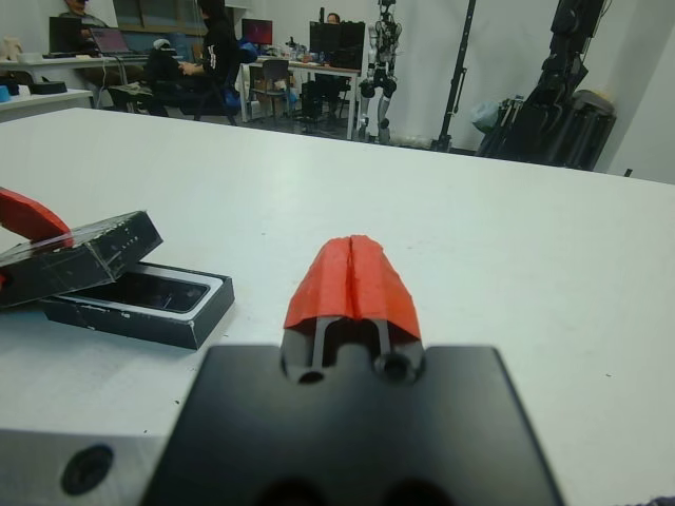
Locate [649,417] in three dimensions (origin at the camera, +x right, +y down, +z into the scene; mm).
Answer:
(174, 84, 176)

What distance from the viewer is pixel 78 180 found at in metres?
0.38

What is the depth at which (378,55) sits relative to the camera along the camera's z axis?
2614mm

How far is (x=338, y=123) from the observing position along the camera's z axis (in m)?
3.33

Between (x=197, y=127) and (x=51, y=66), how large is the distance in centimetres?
222.1

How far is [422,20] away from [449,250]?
11.479 feet

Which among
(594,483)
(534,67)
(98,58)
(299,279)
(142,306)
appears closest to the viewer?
(594,483)

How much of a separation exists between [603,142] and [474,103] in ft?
3.91

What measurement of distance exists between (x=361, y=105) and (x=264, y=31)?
5.513ft

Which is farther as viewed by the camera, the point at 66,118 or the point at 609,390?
the point at 66,118

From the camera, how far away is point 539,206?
42.9cm

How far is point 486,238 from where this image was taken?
13.36 inches

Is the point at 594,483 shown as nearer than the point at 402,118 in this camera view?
Yes

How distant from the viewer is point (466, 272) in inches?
11.17

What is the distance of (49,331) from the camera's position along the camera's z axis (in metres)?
0.19

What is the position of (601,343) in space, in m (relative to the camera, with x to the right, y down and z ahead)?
(0.181, 0.050, 0.223)

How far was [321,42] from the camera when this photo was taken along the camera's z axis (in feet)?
9.64

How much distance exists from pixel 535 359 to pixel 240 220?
0.29 meters

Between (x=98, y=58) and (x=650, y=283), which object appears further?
(x=98, y=58)

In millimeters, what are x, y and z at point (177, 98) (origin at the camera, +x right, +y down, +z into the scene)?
(-1158, -1188, 2132)

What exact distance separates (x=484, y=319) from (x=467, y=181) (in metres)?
0.32

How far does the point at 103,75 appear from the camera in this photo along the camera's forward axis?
7.957 feet

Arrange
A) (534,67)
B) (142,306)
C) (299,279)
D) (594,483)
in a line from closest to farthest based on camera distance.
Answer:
(594,483) < (142,306) < (299,279) < (534,67)
